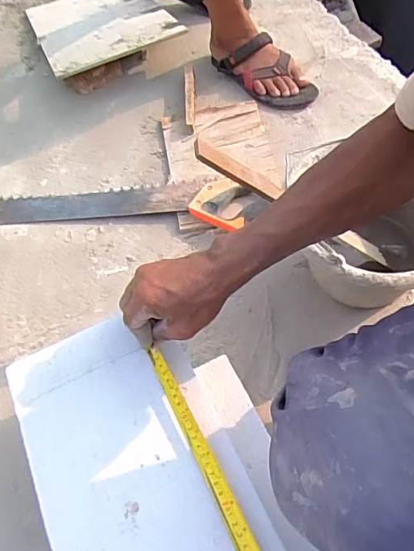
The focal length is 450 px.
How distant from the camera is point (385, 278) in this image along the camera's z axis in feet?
1.754

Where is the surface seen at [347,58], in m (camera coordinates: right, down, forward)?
(0.309, -0.478, 1.019)

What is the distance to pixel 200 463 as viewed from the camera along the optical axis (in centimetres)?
45.0

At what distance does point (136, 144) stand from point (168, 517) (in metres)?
0.730

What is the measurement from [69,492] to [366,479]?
35.1 cm

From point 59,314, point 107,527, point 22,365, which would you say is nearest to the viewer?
point 107,527

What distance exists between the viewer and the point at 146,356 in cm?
52.2

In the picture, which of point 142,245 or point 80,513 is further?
point 142,245

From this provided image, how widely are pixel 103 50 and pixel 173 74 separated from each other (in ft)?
0.538

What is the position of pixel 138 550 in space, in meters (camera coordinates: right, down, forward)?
(-0.065, 0.259, 0.416)

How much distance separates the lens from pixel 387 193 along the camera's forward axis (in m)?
0.402

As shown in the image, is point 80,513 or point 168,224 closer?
point 80,513

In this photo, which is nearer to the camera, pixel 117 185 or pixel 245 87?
pixel 117 185

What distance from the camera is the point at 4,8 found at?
4.550 ft

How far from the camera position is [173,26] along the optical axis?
3.543ft

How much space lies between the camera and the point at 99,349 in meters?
0.538

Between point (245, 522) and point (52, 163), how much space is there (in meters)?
0.787

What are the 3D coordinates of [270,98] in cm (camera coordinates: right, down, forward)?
(13.2, -36.7, 96.3)

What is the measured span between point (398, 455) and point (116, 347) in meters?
0.386

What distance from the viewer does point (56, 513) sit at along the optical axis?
44.2 cm

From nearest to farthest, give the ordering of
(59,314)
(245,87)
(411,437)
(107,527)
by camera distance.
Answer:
(411,437) → (107,527) → (59,314) → (245,87)

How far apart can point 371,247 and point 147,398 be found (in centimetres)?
37.6

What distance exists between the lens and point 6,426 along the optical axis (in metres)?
0.647
